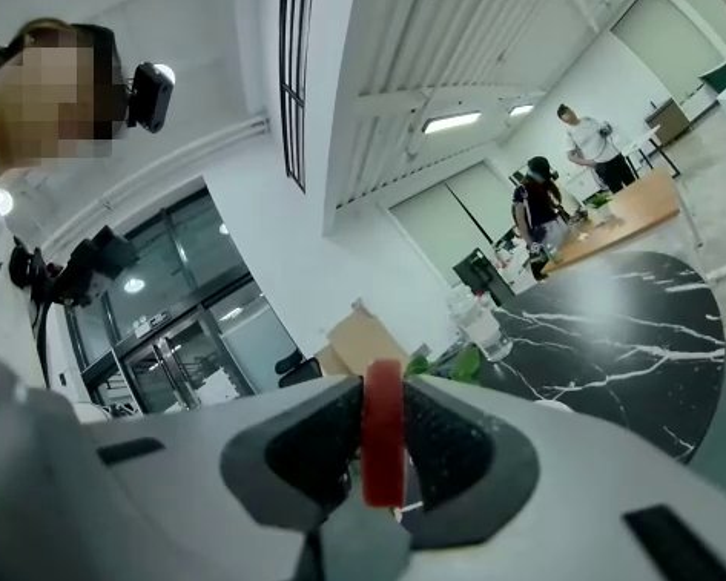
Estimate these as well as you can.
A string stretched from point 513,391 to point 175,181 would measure 482.2cm.
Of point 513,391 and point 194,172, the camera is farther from point 194,172.
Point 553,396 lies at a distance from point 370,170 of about 344.8cm.
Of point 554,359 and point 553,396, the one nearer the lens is point 553,396.
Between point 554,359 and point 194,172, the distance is 484.7cm.
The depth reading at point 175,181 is 308.6cm.
